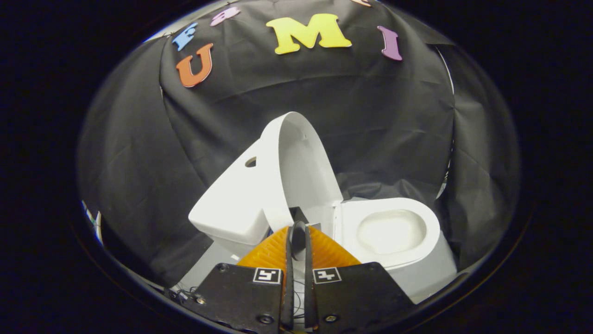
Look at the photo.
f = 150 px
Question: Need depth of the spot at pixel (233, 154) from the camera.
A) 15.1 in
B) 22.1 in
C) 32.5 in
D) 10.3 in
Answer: C)

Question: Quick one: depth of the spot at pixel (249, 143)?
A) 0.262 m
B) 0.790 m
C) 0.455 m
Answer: B)

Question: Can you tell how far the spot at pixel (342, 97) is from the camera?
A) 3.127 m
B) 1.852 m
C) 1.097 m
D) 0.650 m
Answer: D)

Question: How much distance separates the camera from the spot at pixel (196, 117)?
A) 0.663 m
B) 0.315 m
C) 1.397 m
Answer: A)

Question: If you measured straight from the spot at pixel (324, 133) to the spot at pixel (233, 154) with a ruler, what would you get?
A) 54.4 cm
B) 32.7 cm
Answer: A)

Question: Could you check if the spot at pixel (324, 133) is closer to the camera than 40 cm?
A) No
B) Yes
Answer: A)

